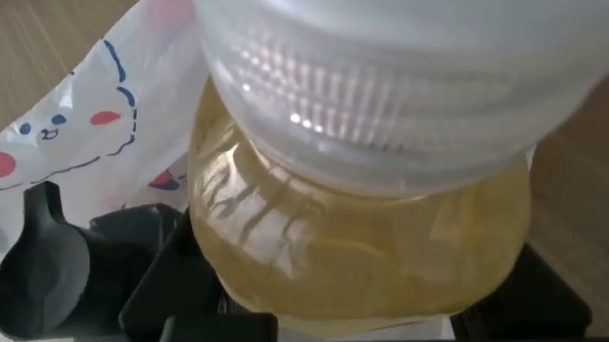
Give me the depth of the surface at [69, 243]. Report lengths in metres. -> around 0.099 m
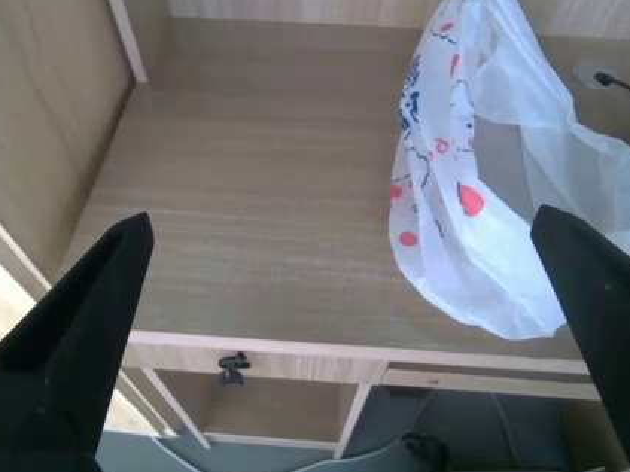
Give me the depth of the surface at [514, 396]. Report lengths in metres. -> around 1.099 m
